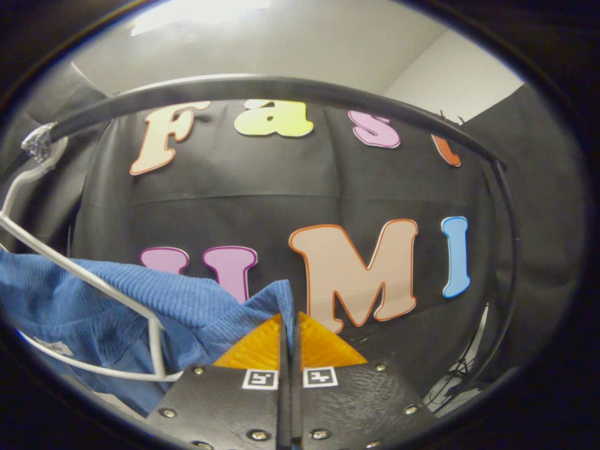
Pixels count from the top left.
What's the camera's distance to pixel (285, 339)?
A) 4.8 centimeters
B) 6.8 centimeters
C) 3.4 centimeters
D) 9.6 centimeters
D)
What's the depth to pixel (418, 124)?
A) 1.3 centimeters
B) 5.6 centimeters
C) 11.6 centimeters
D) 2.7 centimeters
C)
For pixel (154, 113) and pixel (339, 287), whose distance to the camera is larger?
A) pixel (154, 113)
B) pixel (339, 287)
A)
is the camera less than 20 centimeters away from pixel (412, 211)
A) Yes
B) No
B)
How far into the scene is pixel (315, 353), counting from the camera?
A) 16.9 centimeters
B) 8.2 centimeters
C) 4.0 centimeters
B)
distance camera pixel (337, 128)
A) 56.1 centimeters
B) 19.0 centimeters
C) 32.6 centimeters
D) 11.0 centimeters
A)
